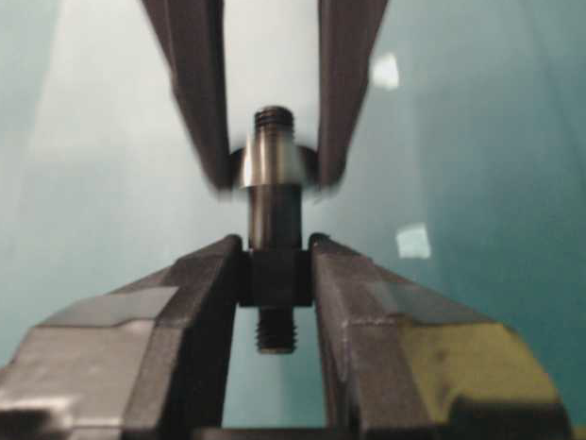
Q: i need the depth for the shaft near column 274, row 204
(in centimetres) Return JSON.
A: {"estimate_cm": 15.2}
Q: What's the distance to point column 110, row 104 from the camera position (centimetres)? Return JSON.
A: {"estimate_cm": 27.1}
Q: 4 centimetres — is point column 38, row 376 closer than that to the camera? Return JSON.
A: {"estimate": false}
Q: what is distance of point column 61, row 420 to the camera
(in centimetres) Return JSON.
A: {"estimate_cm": 5.9}
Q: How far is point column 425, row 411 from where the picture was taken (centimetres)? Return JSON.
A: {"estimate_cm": 6.2}
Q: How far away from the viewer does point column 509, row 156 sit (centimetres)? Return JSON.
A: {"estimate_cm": 21.0}
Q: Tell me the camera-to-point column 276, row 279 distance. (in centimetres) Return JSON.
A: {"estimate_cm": 14.8}
